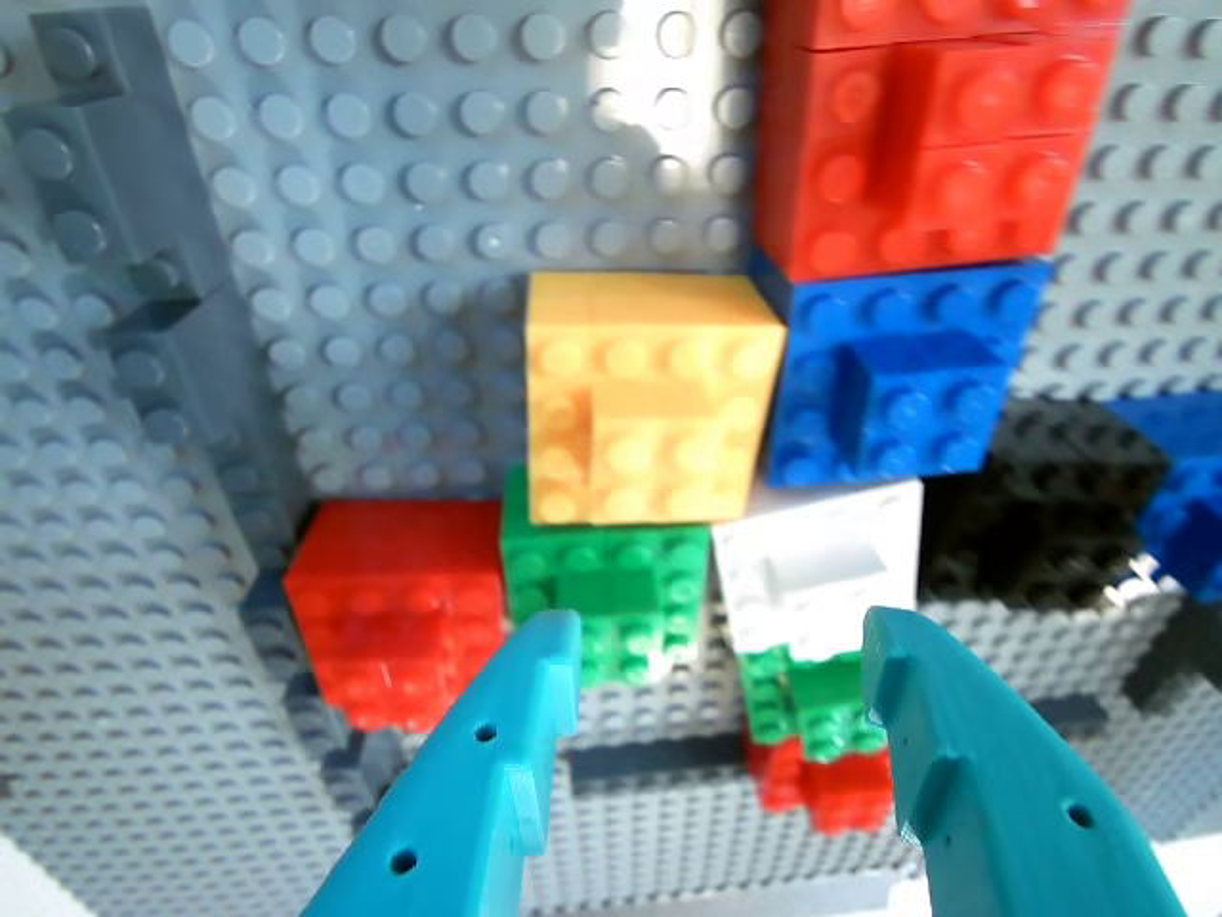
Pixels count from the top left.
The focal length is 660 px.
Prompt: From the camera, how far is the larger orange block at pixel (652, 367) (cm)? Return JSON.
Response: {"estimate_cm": 7.8}

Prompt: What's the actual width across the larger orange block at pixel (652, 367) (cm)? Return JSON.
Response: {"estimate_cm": 2.9}

